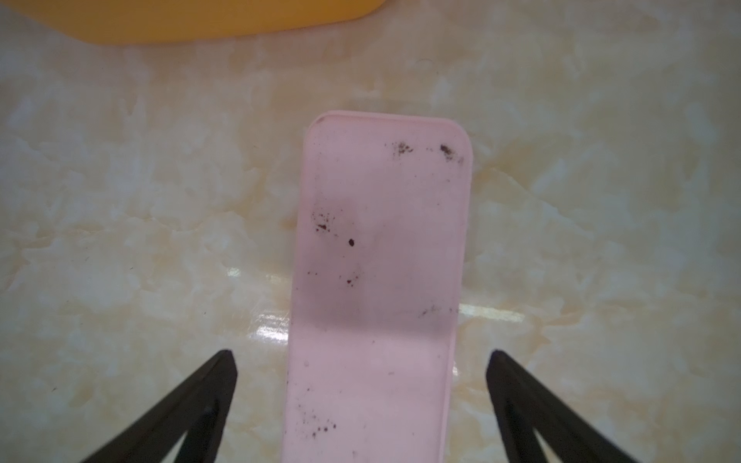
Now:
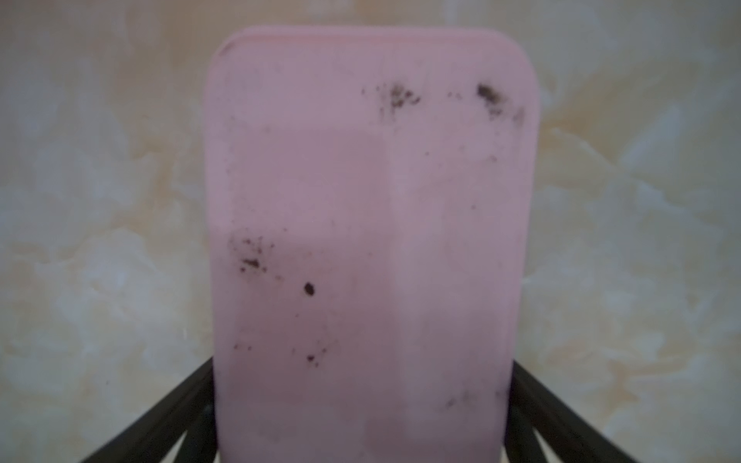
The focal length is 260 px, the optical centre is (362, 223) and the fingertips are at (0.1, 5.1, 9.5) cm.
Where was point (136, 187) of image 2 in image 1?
[243, 187]
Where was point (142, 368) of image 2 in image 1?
[229, 304]
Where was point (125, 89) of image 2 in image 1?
[245, 131]
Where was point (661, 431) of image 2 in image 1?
[566, 366]
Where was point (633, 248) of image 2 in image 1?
[542, 241]
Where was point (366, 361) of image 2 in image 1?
[380, 285]
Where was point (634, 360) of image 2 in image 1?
[546, 315]
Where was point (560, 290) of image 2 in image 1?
[498, 266]
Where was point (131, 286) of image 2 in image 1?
[230, 248]
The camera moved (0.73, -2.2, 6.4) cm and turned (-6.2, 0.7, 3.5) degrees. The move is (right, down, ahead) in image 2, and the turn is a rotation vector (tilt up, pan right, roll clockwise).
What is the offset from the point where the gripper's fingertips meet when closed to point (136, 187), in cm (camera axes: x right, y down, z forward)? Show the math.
In image 1: (243, 187)
Lens distortion: small
With the camera's turn undone = (243, 187) rotated by (6.2, -0.7, -3.5) degrees = (234, 165)
Disparity in x = 234 - 136 = 98 px
Pixels from centre = 234 - 362 = -128 px
Depth = (focal length · move right - pixels from centre · move ahead) / disparity = (260 · 0.73 - (-128) · 6.4) / 98 = (189.8 - (-819.2)) / 98 = 1009 / 98 = 10.3 cm
Right of the camera = (x - centre x) · depth / focal length = (136 - 362) · 10.3 / 260 = -9.0 cm
Down from the camera = (y - centre y) · depth / focal length = (187 - 223) · 10.3 / 260 = -1.4 cm
Offset = (right, down, depth) - fingertips = (-9.0, -1.4, 10.3) - (0.1, 5.1, 9.5) = (-9.1, -6.5, 0.8) cm
Between the fingers? no
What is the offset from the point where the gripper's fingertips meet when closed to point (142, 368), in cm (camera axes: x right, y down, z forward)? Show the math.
In image 1: (229, 304)
Lens distortion: small
With the camera's turn undone = (229, 304) rotated by (6.2, -0.7, -3.5) degrees = (233, 282)
Disparity in x = 233 - 142 = 91 px
Pixels from centre = 233 - 362 = -129 px
Depth = (focal length · move right - pixels from centre · move ahead) / disparity = (260 · 0.73 - (-129) · 6.4) / 91 = (189.8 - (-825.6)) / 91 = 1015.4 / 91 = 11.2 cm
Right of the camera ≈ -9.5 cm
Down from the camera ≈ 5.9 cm
Offset = (right, down, depth) - fingertips = (-9.5, 5.9, 11.2) - (0.1, 5.1, 9.5) = (-9.6, 0.8, 1.7) cm
Between the fingers? no
